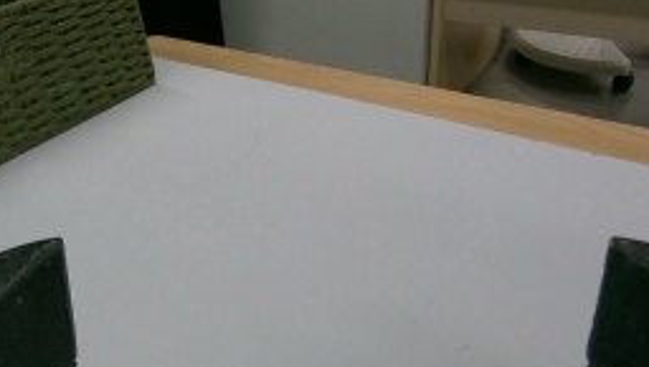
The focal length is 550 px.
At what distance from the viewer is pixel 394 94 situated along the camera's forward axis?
0.545 meters

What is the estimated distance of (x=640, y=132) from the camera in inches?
18.75

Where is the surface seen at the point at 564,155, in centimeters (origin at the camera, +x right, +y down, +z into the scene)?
(17.8, -2.0, 42.8)

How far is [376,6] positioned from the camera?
157.2cm

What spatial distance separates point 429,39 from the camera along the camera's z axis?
1.562 meters

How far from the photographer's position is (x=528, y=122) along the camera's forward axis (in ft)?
1.608

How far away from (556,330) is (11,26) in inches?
18.17

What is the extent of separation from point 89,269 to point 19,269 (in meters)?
0.298

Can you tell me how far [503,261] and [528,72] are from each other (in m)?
1.777

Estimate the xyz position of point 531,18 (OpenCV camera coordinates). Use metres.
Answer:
(0.502, -0.401, 1.423)

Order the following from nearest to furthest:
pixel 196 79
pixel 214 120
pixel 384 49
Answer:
pixel 214 120, pixel 196 79, pixel 384 49

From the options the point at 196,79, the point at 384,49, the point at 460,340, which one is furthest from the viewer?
the point at 384,49

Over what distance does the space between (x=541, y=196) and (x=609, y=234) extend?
0.051m

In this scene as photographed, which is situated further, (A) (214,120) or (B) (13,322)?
(A) (214,120)

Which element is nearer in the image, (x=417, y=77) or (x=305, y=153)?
(x=305, y=153)

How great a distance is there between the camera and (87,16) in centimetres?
50.5

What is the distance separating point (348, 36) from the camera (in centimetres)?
164.8

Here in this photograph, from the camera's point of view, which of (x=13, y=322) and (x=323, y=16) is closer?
(x=13, y=322)

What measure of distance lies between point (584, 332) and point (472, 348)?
5.9cm

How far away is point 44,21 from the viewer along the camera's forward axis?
0.471 m

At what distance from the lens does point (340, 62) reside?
1698 millimetres

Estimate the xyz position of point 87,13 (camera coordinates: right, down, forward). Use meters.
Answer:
(-0.220, -0.157, 0.504)

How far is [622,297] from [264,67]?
1.856ft
